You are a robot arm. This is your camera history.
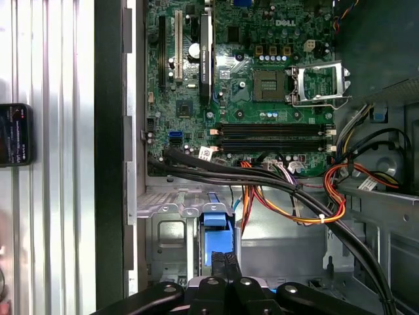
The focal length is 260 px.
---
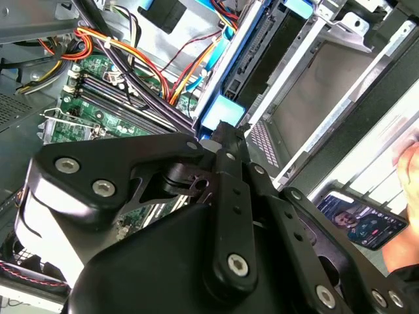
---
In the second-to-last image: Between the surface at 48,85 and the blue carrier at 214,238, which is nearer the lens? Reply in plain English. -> Comparing the blue carrier at 214,238 and the surface at 48,85, the smaller distance from the camera belongs to the blue carrier at 214,238.
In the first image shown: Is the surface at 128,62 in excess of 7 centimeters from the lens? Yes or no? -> yes
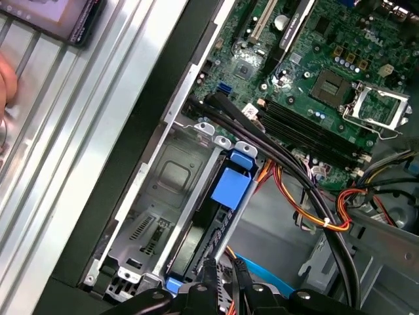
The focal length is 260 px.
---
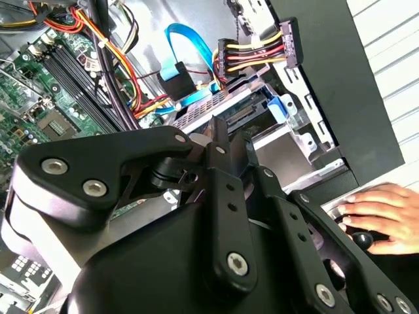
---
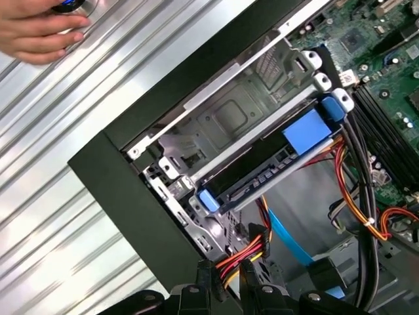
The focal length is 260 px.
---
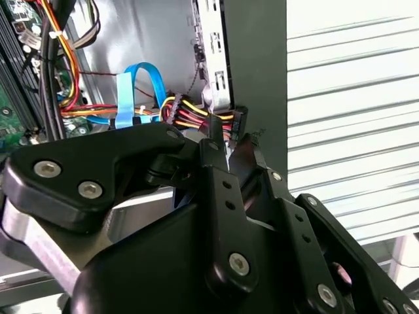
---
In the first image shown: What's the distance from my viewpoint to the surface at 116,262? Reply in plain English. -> The camera's distance to the surface at 116,262 comes out to 17.4 centimeters.
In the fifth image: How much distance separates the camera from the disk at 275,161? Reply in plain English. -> The disk at 275,161 lies at roughly 18.4 centimeters from the camera.
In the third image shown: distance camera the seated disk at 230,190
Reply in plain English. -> The camera's distance to the seated disk at 230,190 comes out to 19.2 centimeters.
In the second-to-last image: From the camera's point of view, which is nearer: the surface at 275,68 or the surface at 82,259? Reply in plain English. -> From the camera's viewpoint, the closer of the surface at 275,68 and the surface at 82,259 is the surface at 275,68.
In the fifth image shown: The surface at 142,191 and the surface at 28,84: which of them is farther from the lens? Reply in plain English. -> Of the surface at 142,191 and the surface at 28,84, the one sitting further away is the surface at 28,84.
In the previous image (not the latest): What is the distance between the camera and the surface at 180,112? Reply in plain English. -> From where the picture was taken, the surface at 180,112 is about 17.5 centimeters away.
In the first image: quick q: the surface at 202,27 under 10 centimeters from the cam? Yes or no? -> no
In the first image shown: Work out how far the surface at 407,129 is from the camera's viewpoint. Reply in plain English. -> The surface at 407,129 lies at roughly 35.2 centimeters from the camera.
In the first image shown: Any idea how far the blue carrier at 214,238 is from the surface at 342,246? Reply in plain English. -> From the blue carrier at 214,238 to the surface at 342,246 it is 18.9 centimeters.
